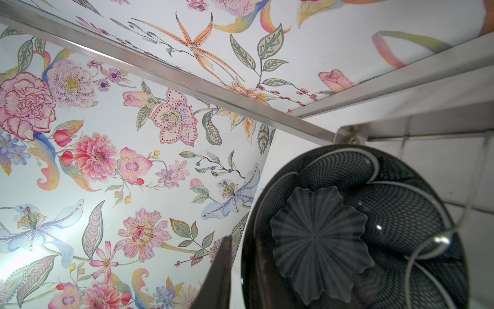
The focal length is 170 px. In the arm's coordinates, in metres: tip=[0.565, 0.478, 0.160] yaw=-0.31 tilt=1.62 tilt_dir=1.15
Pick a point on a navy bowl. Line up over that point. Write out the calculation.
Navy bowl: pixel (320, 240)
Spot straight below the gripper: (377, 291)
Offset right in the picture: about 0.002 m
Offset up in the picture: about 0.025 m
Picture right, in the arm's axes = (cos(yaw), sin(yaw)) = (cos(-0.31), sin(-0.31)) = (0.952, -0.305)
Picture up, in the arm's axes = (-sin(yaw), cos(yaw)) = (0.305, 0.952)
Move = offset right * picture right + offset up * picture up = 0.002 * (0.952, -0.305) + 0.025 * (0.305, 0.952) = (0.010, 0.023) m
Goal = tip + move = (0.565, 0.478) + (0.010, 0.023) = (0.575, 0.501) m
Distance to move = sqrt(0.010^2 + 0.023^2) = 0.025 m
Lined up before moving (within 0.02 m)? 0.025 >= 0.02, so no
